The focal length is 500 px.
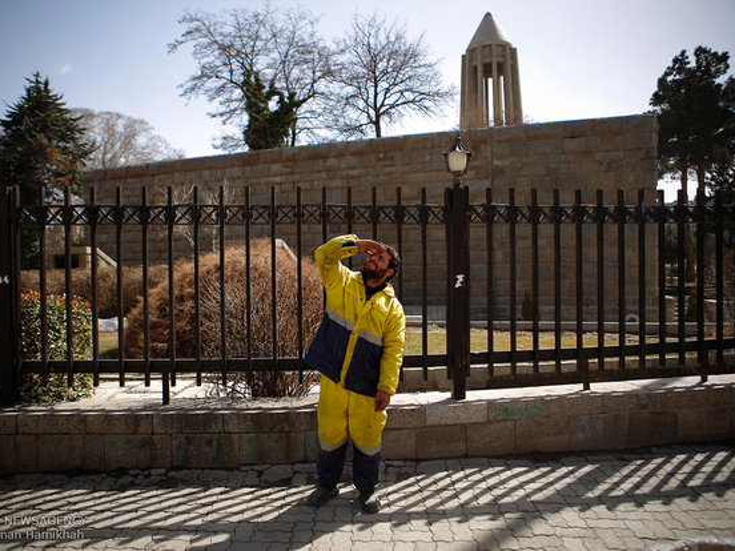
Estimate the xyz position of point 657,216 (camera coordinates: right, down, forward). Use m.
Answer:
(2.62, -0.54, 4.63)

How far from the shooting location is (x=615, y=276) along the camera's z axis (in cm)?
1206

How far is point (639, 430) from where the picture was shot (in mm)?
4326

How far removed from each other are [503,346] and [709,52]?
2945cm

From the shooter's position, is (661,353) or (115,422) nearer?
(115,422)

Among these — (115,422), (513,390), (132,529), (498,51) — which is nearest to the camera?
(132,529)

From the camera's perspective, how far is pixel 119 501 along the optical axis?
3.31 metres

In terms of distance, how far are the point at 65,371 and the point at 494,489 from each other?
3386mm

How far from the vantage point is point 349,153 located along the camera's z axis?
46.7 feet

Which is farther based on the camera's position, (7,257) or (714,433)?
(714,433)

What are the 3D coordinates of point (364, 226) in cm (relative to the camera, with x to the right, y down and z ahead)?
(-10, -136, 1404)

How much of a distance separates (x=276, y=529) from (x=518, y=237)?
11.2 metres

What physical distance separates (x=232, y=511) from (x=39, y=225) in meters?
2.60

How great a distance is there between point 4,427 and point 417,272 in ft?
33.2

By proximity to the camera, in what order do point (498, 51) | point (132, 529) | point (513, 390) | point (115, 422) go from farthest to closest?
point (498, 51), point (513, 390), point (115, 422), point (132, 529)

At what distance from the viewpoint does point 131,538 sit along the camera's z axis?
2.84 meters

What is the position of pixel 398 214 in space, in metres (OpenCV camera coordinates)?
(0.25, -0.49, 4.07)

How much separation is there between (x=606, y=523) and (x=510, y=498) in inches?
22.8

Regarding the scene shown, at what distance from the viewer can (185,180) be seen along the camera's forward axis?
16.0 m

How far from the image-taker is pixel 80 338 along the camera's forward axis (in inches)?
185

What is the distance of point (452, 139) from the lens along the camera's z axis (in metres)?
13.4

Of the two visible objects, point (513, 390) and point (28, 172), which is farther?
point (28, 172)

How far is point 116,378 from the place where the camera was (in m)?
6.11
